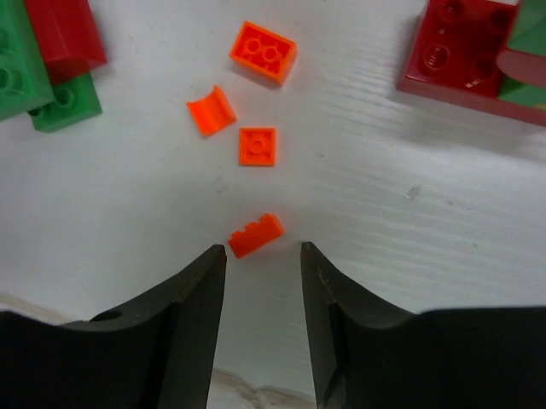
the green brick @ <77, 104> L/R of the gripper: Left.
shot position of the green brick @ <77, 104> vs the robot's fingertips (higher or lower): Higher.
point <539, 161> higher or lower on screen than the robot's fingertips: Higher.
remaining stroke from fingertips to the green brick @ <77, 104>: 5.5cm.
